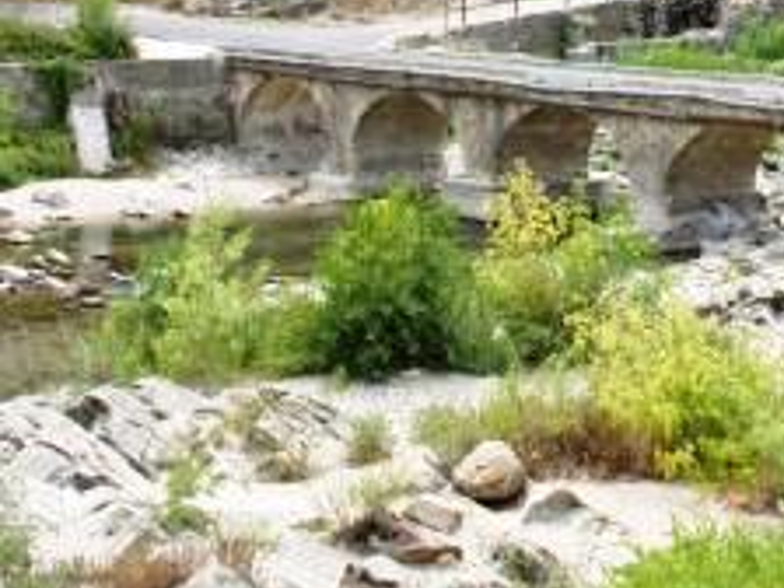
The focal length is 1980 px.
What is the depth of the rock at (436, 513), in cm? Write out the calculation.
Endpoints: (404, 504), (462, 524)
Physical span ≈ 39.2 cm
Apparent span = √((462 - 404)² + (524 - 504)²) = 61 px
Distance from the camera = focal length × physical span / apparent span = 1980 × 39.2 / 61 = 1272.4 cm
